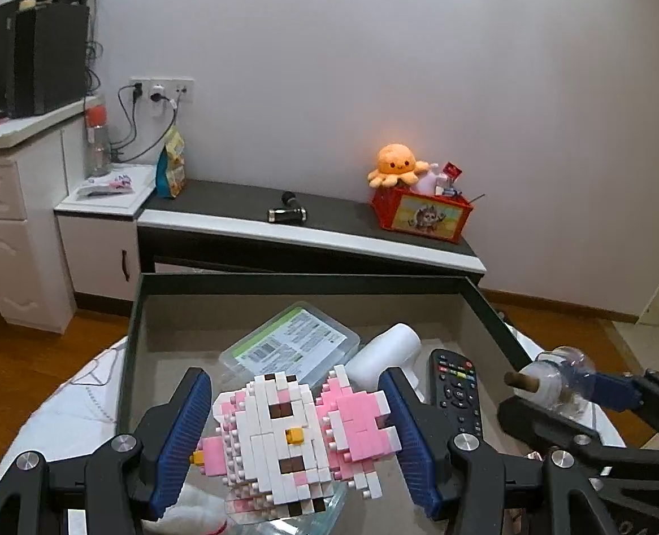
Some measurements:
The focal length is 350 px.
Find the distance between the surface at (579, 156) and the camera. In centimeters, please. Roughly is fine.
That's 133 cm.
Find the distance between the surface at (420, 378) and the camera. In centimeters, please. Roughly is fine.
That's 27 cm.
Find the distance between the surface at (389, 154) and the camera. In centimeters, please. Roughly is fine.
That's 113 cm.
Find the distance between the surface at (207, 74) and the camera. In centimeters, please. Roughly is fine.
That's 103 cm.
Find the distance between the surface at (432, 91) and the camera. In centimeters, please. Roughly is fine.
That's 115 cm.
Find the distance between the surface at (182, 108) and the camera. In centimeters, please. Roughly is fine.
That's 108 cm.
